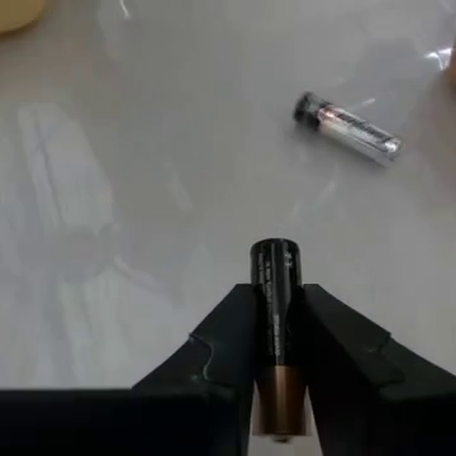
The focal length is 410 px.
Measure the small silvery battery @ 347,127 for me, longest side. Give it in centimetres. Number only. 5.2
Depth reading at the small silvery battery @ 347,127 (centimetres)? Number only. 19.2
